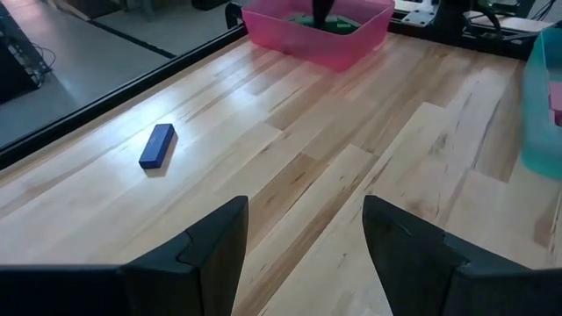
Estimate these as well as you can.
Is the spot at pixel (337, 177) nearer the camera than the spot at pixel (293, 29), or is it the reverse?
The spot at pixel (337, 177).
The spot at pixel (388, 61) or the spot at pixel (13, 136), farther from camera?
The spot at pixel (13, 136).
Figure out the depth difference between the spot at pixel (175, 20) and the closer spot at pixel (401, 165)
2.867 m.
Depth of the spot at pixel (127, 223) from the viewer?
0.319 m.
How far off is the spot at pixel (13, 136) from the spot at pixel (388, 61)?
2.481 m.
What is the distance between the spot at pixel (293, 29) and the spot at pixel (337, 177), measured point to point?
0.307 m.
